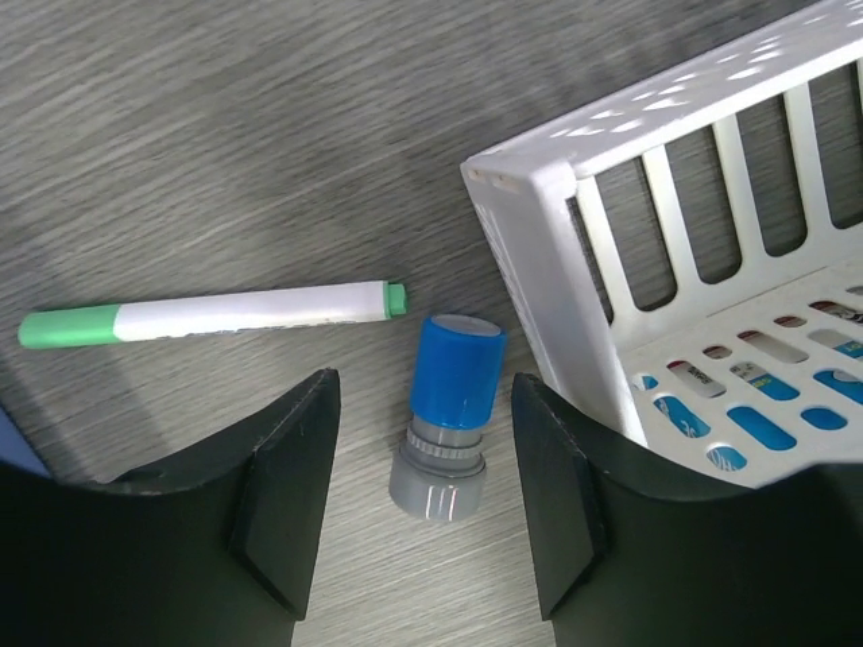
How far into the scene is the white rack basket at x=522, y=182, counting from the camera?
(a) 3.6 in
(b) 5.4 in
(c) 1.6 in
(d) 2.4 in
(a) 3.6 in
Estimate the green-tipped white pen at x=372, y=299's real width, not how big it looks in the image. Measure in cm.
1.1 cm.
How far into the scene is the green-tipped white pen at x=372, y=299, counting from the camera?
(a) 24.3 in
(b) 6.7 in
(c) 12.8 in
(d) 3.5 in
(b) 6.7 in
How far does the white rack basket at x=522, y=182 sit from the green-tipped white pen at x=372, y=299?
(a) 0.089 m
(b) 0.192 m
(a) 0.089 m
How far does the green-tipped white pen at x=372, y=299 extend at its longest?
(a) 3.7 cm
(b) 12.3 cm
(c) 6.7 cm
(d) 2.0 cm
(b) 12.3 cm
